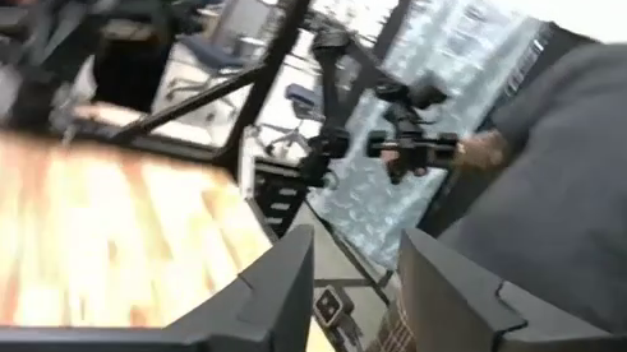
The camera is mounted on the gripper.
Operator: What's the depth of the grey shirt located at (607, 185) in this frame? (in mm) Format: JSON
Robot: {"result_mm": 521}
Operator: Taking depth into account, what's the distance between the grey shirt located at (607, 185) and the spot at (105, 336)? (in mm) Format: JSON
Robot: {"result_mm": 628}
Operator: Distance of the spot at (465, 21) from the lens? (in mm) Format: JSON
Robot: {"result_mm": 2352}
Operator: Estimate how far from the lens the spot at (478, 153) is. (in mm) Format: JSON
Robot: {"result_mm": 778}
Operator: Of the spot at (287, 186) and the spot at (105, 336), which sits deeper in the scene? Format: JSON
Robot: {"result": "spot at (287, 186)"}
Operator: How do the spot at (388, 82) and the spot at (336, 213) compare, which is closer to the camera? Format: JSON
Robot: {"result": "spot at (388, 82)"}
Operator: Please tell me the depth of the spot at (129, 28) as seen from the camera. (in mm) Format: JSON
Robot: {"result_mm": 462}
